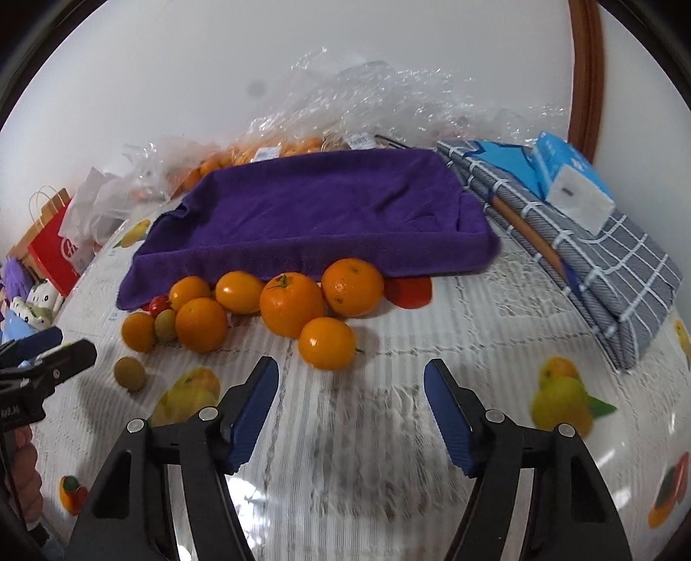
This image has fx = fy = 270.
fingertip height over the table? I'd estimate 2.4 centimeters.
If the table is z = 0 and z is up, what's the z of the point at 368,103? Its height is 9.6 centimeters.
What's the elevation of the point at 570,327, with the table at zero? Its height is 0.0 centimeters.
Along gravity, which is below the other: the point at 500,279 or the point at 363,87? It's the point at 500,279.
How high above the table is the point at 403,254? Its height is 2.5 centimeters.
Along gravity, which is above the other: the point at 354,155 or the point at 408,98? The point at 408,98 is higher.
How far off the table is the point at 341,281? Its height is 2.9 centimeters.
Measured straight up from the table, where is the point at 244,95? Its height is 15.0 centimeters.
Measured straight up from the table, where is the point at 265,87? It's 15.5 centimeters up.
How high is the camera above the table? It's 14.2 centimeters up.
